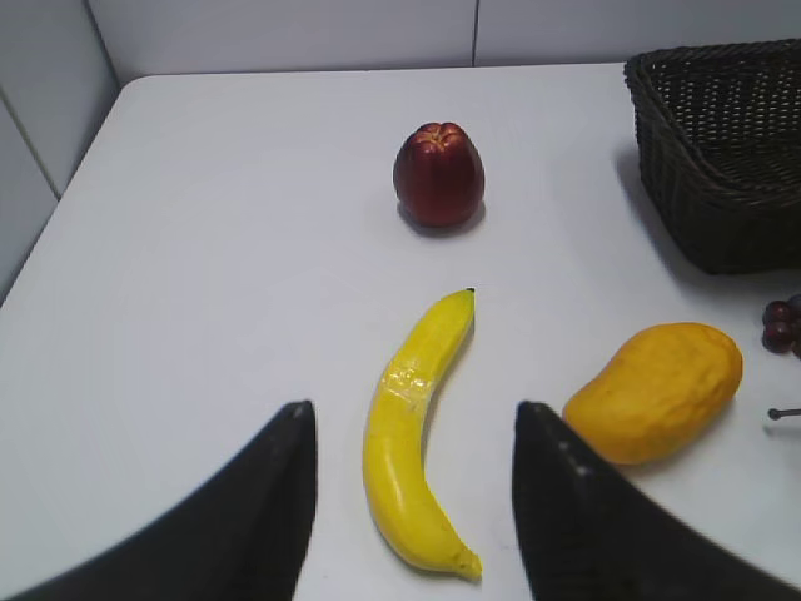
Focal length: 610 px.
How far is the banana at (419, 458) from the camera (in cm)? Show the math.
Physical size: about 15.1 cm
Opposite edges: (416, 322), (423, 571)
Apparent size = sqrt((423 - 416)^2 + (571 - 322)^2) = 249 px
Distance from the camera = focal length * physical size / apparent size = 610 * 15.1 / 249 = 37.0 cm
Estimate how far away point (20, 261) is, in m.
0.481
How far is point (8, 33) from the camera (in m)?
0.477
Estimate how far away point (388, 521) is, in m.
0.316
